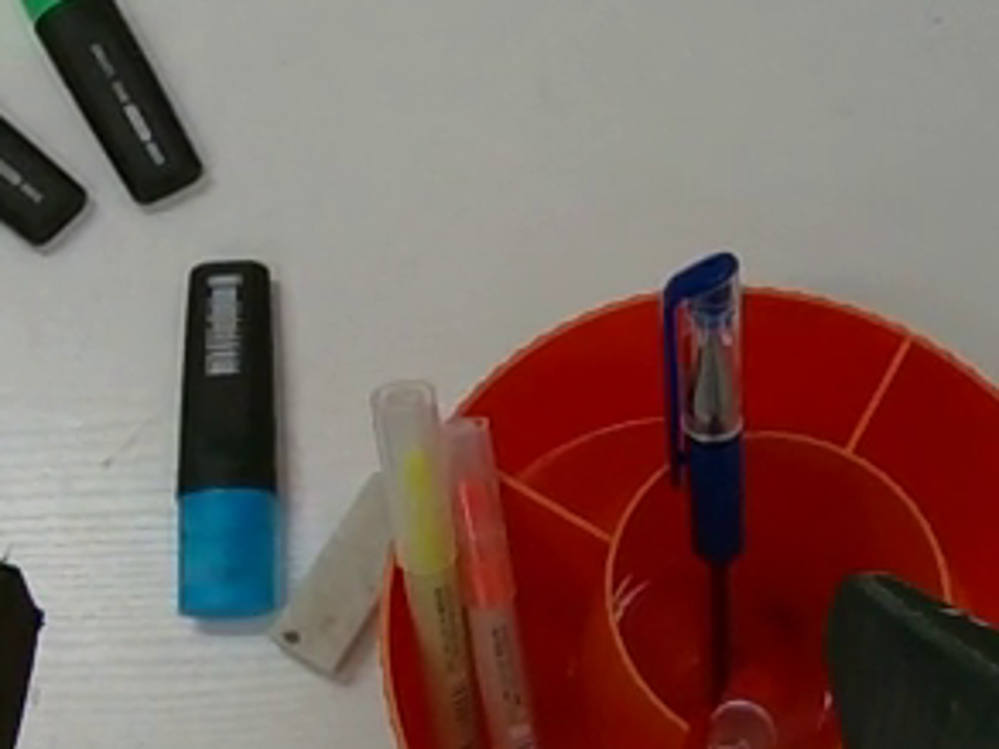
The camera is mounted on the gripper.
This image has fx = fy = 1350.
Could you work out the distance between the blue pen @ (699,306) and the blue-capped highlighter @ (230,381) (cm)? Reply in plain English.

About 18.2 cm apart.

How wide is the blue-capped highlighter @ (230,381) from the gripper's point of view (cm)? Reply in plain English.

I'd put it at 2.6 cm.

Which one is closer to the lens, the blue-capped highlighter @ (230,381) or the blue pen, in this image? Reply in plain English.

The blue pen, it seems.

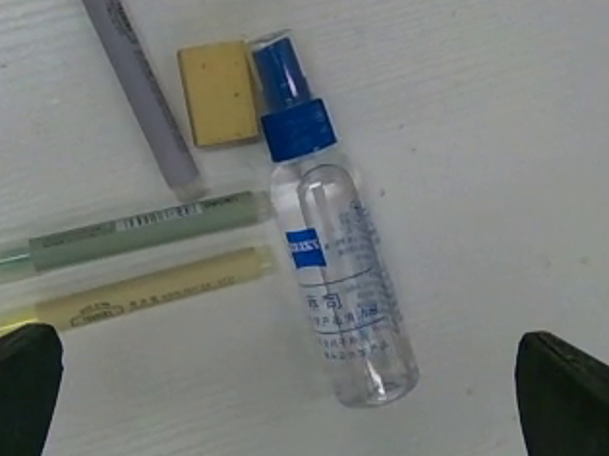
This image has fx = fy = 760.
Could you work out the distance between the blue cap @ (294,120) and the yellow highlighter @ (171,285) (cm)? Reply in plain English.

About 7.0 cm apart.

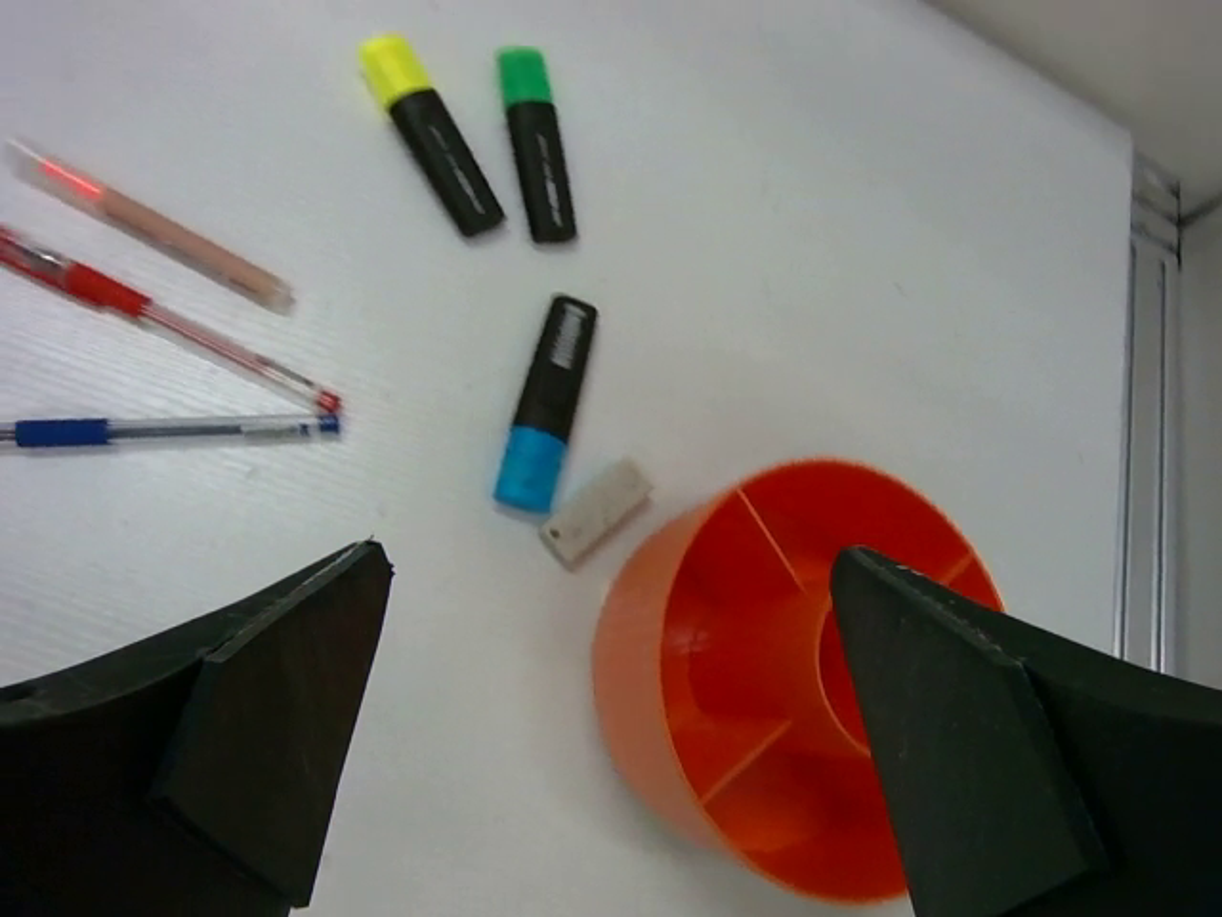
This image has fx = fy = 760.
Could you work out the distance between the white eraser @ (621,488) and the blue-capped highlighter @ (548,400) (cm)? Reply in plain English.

About 5.1 cm apart.

